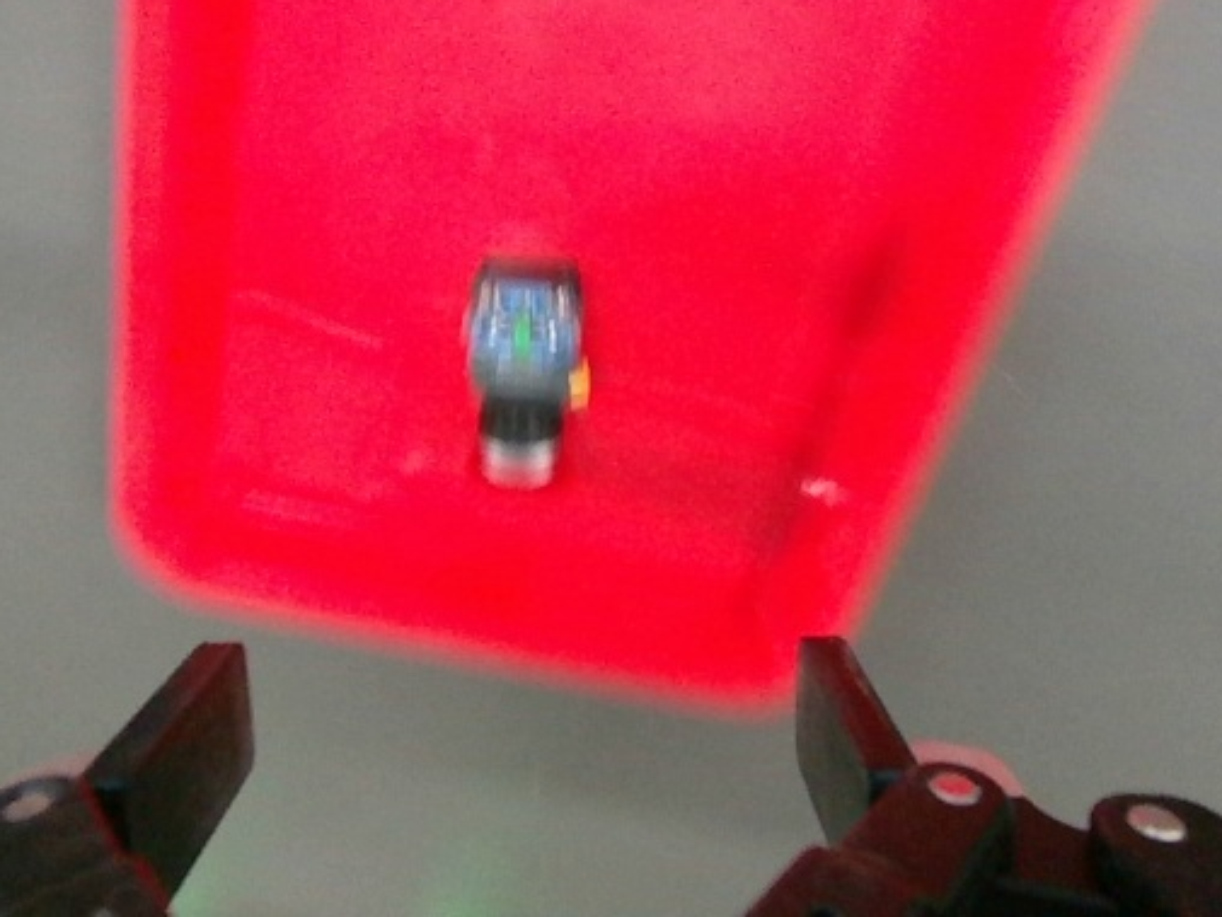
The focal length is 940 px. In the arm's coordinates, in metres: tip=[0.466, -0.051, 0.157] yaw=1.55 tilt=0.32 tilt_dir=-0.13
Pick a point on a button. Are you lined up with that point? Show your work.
Button: pixel (523, 364)
Going straight down, the gripper lands at: (565, 375)
Gap right in the image ~ -0.012 m
Gap up in the image ~ 0.005 m
Image right, in the arm's axes = (cos(yaw), sin(yaw)) = (cos(1.55), sin(1.55)) = (0.021, 1.000)
Image up, in the arm's axes = (-sin(yaw), cos(yaw)) = (-1.000, 0.021)
Move = gap right * image right + gap up * image up = -0.012 * (0.021, 1.000) + 0.005 * (-1.000, 0.021) = (-0.005, -0.012) m
Target = tip + move = (0.466, -0.051) + (-0.005, -0.012) = (0.461, -0.063) m
Length of the move = sqrt((-0.005)**2 + (-0.012)**2) = 0.013 m
Lined up (within 0.02 m)? 0.013 < 0.02, so yes
